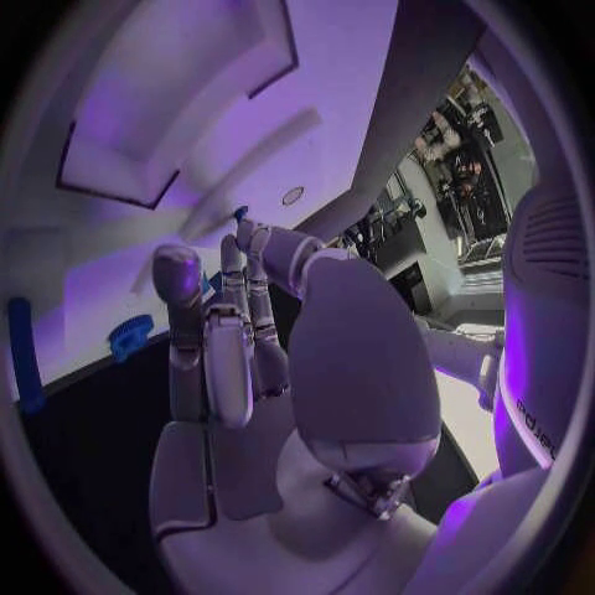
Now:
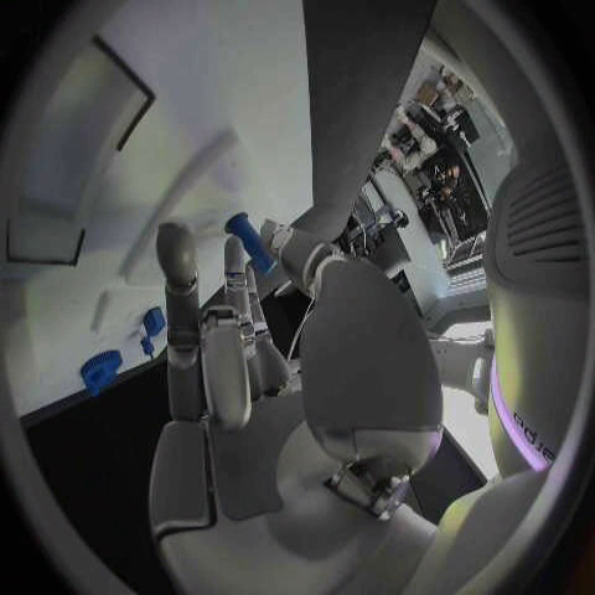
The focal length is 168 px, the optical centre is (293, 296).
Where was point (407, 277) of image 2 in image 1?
[420, 268]
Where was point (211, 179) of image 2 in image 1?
[286, 152]
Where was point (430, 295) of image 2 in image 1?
[442, 291]
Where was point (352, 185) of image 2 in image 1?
[384, 172]
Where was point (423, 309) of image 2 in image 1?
[434, 303]
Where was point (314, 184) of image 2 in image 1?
[356, 169]
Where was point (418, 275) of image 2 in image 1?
[432, 269]
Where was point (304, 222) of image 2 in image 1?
[338, 203]
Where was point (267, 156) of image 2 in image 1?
[331, 140]
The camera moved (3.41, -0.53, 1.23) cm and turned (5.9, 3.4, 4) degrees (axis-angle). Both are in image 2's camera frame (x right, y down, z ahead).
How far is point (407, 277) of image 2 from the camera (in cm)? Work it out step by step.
In image 1: (420, 268)
Lens distortion: too large to triangulate
Depth ≈ 259.8 cm
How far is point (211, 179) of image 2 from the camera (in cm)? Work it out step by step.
In image 1: (286, 152)
Lens distortion: too large to triangulate
Depth ≈ 8.3 cm
